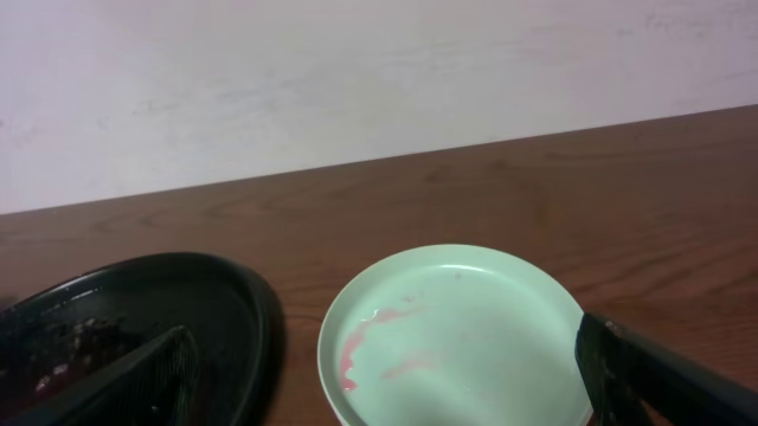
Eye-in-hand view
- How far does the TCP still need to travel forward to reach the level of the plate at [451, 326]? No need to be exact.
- Roughly 16 cm.
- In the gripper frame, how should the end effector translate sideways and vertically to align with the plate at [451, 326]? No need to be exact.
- 6 cm right and 13 cm down.
